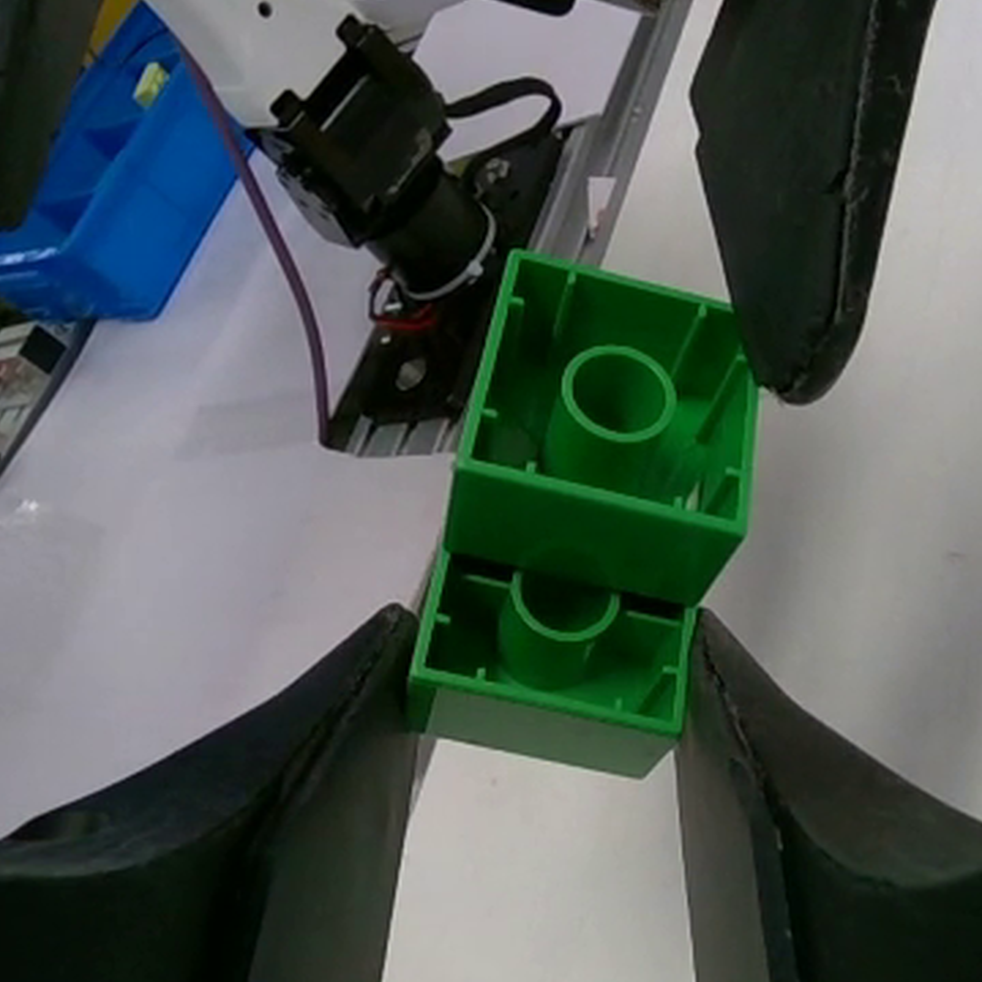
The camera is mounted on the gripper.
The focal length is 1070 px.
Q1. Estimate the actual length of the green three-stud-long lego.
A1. 2.4 inches

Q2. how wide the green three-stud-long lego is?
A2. 1.2 inches

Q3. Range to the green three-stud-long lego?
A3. 4.8 inches

